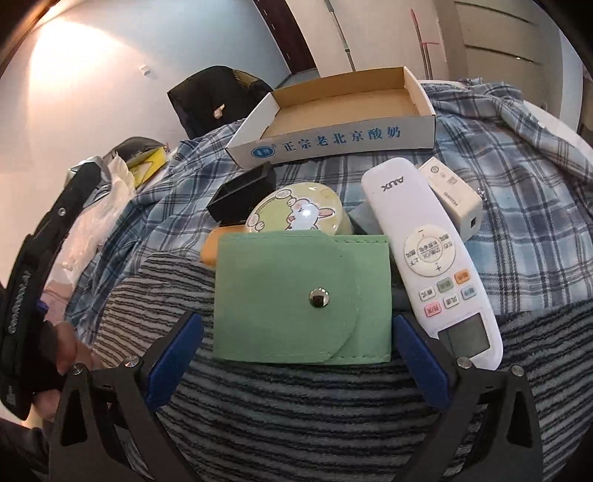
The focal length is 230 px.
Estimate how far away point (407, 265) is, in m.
0.108
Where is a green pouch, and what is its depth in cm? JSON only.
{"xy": [266, 320], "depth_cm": 10.4}
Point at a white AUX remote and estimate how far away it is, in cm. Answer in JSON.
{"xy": [445, 290], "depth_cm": 9.3}
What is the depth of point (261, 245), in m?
0.114
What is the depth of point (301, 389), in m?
0.098
